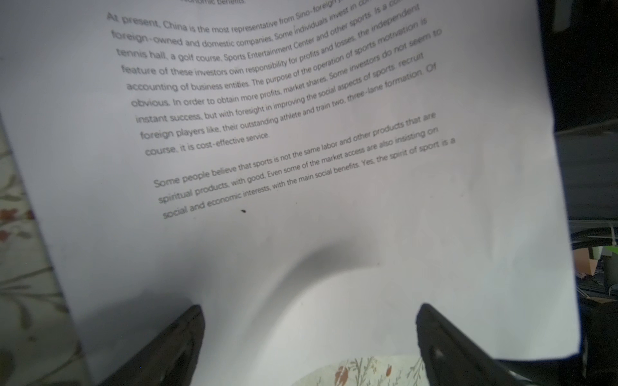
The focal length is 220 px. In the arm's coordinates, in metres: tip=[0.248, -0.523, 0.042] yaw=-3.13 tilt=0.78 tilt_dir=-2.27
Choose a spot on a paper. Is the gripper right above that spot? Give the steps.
Paper: at (294, 165)
Spot straight below the gripper: (278, 297)
Gap right in the image: about 0.008 m
Gap up in the image: about 0.069 m
Image right, in the arm's axes = (cos(yaw), sin(yaw)) = (cos(-3.13), sin(-3.13)) = (-1.000, -0.012)
Image up, in the arm's axes = (-sin(yaw), cos(yaw)) = (0.012, -1.000)
Move = gap right * image right + gap up * image up = 0.008 * (-1.000, -0.012) + 0.069 * (0.012, -1.000) = (-0.007, -0.069) m
Target = tip + move = (0.248, -0.523) + (-0.007, -0.069) = (0.241, -0.592) m
Length of the move = sqrt((-0.007)^2 + (-0.069)^2) = 0.069 m
Lined up (within 0.02 m)? 0.069 >= 0.02, so no
